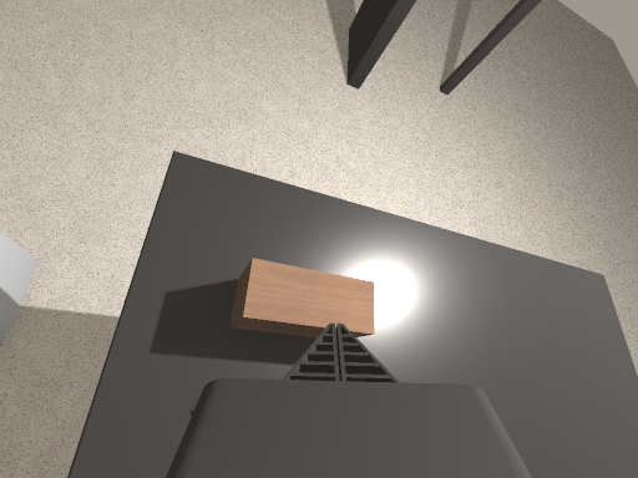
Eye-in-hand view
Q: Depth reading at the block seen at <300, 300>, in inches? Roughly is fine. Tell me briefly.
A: Roughly 11 inches.
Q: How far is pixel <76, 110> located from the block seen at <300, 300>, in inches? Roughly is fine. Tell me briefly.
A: It's about 47 inches.
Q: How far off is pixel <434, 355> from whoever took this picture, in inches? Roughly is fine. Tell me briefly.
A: About 16 inches.
